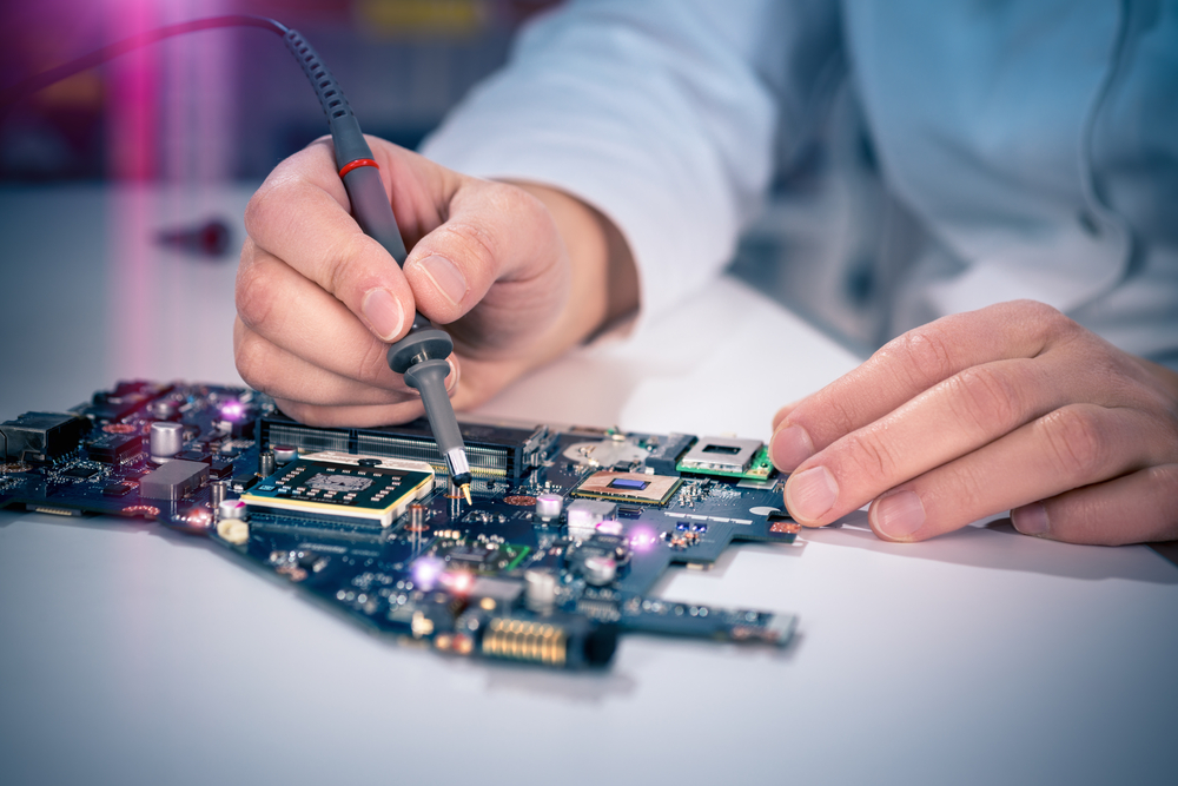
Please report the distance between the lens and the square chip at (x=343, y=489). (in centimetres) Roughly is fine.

around 31 cm

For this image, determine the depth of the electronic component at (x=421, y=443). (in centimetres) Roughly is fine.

around 33 cm

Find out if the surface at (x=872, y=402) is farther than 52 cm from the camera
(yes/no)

no

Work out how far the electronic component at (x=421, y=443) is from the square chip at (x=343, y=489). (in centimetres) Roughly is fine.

around 3 cm

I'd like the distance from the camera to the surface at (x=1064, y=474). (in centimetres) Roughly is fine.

around 30 cm

